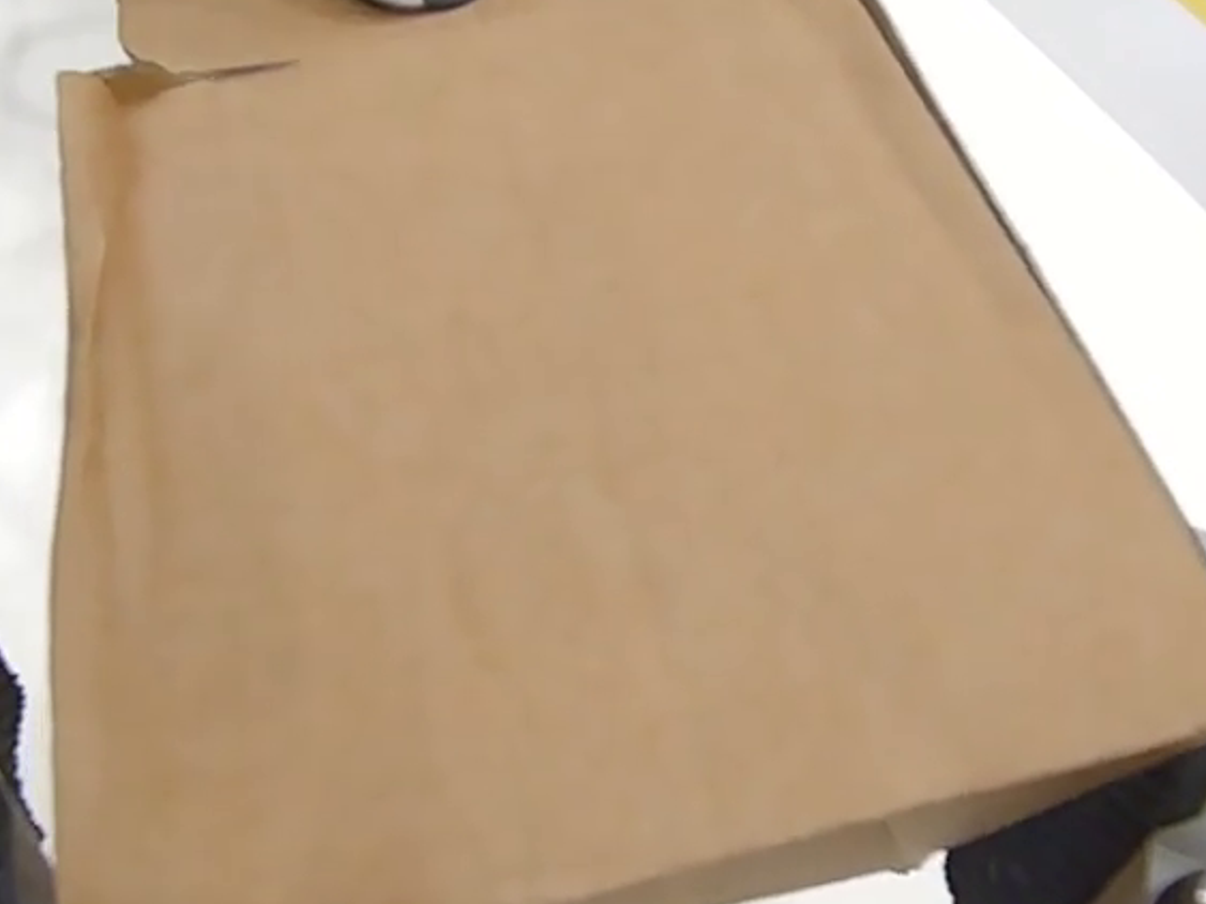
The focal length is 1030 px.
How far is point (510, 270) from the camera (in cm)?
9.1
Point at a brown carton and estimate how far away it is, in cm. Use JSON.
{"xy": [600, 487], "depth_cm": 7.7}
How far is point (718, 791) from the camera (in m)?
0.066
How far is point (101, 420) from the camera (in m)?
0.083
